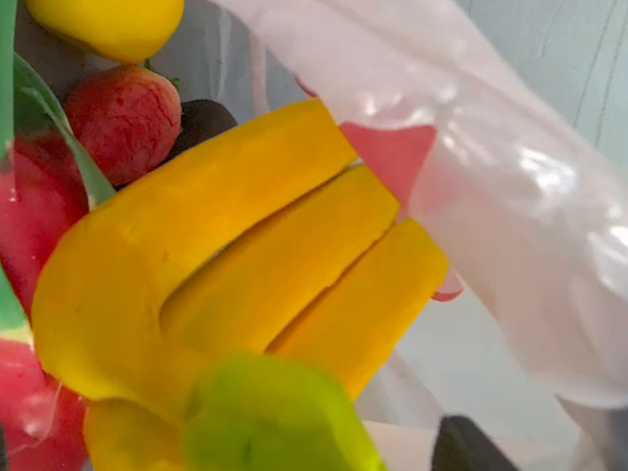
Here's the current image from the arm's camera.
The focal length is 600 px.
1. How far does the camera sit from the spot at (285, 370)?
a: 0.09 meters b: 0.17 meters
a: 0.09 meters
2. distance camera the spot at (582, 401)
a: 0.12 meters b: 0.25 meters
a: 0.12 meters
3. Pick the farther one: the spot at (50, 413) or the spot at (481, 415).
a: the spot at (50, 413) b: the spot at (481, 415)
b: the spot at (481, 415)
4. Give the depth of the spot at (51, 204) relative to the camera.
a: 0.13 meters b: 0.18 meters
b: 0.18 meters
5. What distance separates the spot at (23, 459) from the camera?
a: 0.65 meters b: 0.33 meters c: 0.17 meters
c: 0.17 meters
